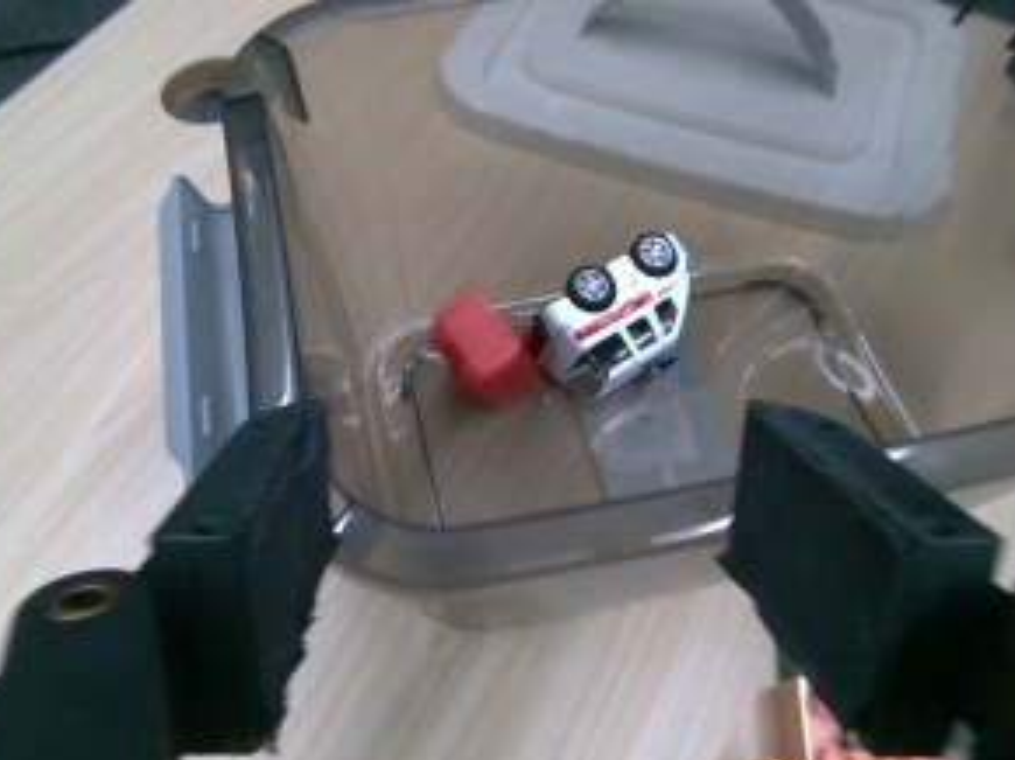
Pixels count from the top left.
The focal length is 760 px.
is the white toy car thinner than 3 cm across No
Width of the red brick please. Round it. 3 cm
Give the true size of the red brick along its longest axis. Round it. 4 cm
Tell me the actual length of the white toy car. Round it. 6 cm
Please report the distance between the lens and the white toy car. Round it. 26 cm
